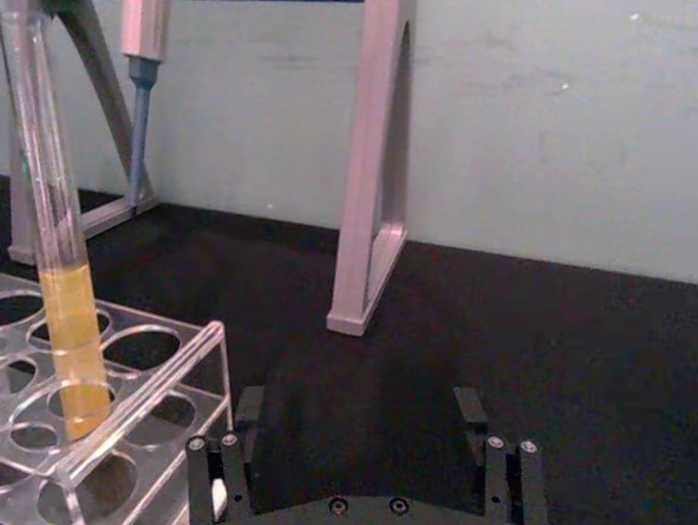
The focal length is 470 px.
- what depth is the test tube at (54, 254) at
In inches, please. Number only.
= 6.9
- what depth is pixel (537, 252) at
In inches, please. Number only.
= 17.2
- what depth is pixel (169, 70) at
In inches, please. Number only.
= 18.1
